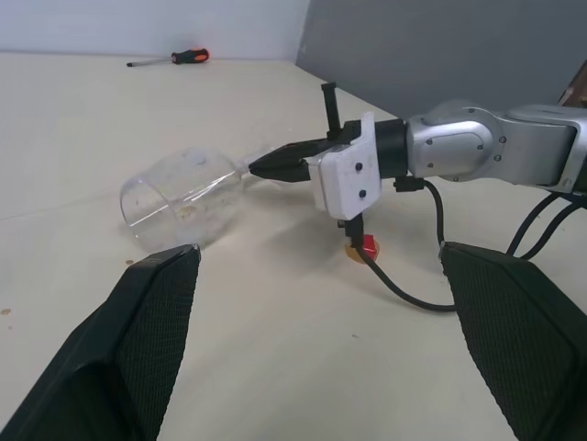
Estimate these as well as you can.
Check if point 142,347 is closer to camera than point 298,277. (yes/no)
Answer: yes
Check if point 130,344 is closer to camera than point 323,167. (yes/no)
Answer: yes
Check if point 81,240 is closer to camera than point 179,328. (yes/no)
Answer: no
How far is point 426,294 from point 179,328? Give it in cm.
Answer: 26.7
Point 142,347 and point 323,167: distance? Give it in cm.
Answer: 19.1
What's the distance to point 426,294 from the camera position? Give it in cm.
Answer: 30.9
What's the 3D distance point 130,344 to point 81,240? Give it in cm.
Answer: 24.8
